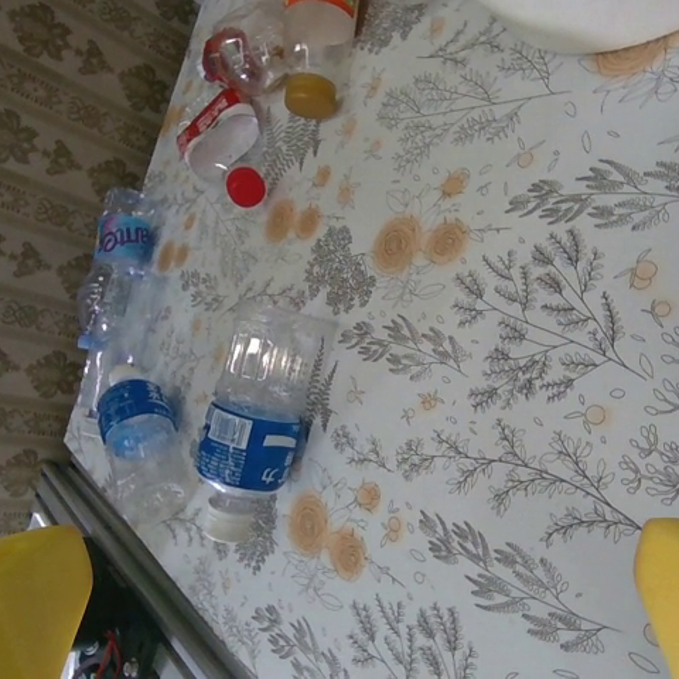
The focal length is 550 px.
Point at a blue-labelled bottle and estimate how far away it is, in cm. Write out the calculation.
Position in the image: (253, 432)
Endpoints: (223, 540), (287, 311)
Span in the image = √((287 − 223)² + (540 − 311)²) = 238 px
Actual span ≈ 16.4 cm
Distance = focal length × actual span ÷ span in the image = 550 × 16.4 ÷ 238 = 37.9 cm
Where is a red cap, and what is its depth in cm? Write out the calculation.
Position in the image: (246, 190)
Endpoints: (246, 166), (246, 207)
Span in the image = 207 − 166 = 41 px
Actual span ≈ 3.4 cm
Distance = focal length × actual span ÷ span in the image = 550 × 3.4 ÷ 41 = 45.6 cm
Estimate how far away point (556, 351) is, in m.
0.271
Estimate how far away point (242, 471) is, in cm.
34.8
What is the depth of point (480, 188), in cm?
32.8
